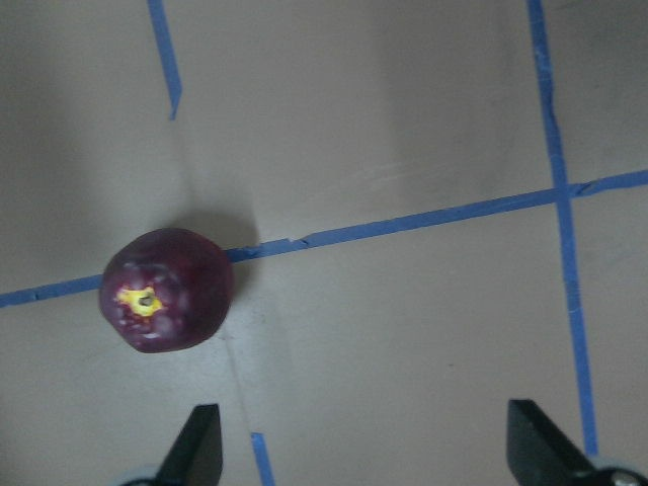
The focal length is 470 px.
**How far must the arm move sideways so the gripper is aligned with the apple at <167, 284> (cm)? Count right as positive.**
-10.2

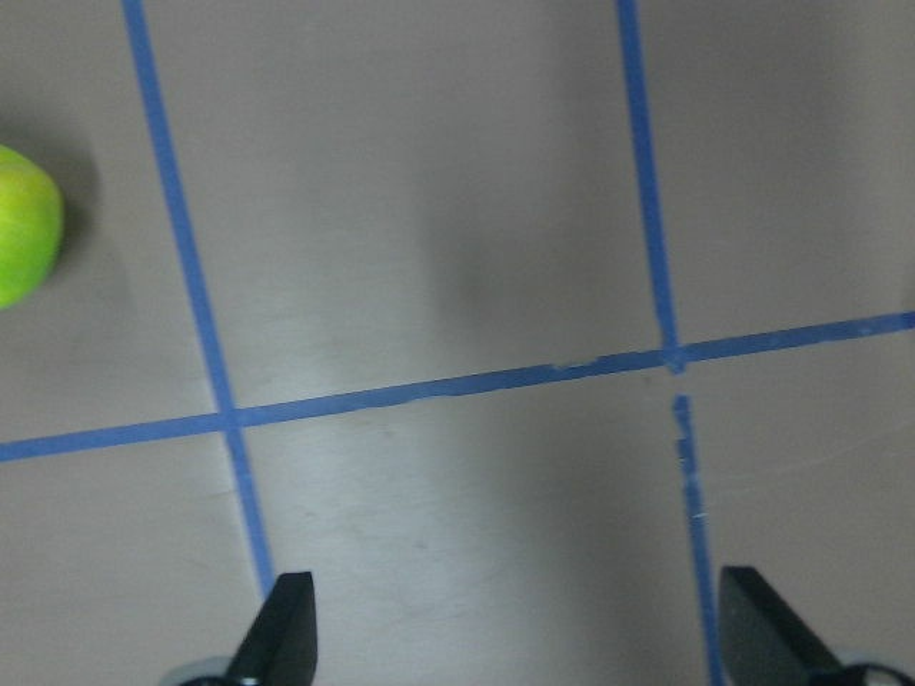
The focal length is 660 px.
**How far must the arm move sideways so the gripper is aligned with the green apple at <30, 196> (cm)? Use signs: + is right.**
-21.2

